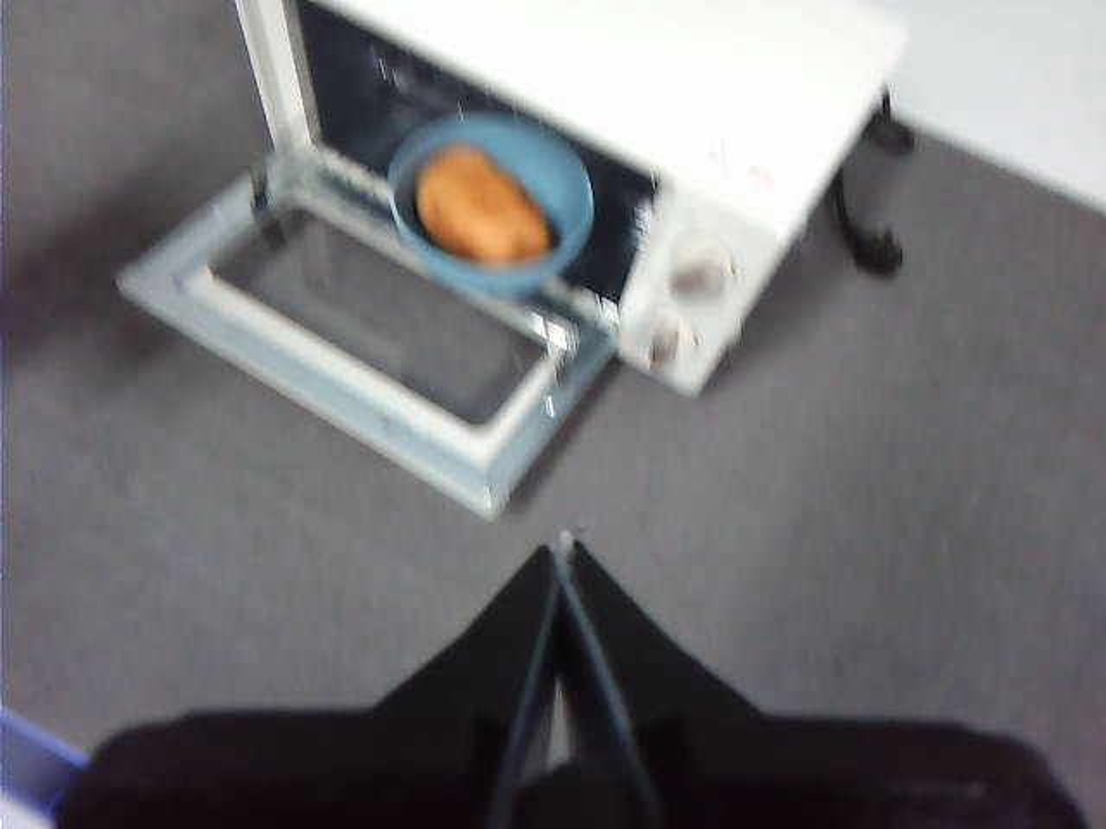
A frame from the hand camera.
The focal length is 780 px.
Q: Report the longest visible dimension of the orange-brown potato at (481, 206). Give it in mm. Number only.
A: 86
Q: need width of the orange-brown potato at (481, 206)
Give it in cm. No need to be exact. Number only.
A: 6
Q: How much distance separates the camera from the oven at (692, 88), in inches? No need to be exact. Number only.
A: 17
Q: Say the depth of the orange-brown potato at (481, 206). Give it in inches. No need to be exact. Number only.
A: 18
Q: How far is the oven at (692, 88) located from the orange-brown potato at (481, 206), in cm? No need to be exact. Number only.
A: 13
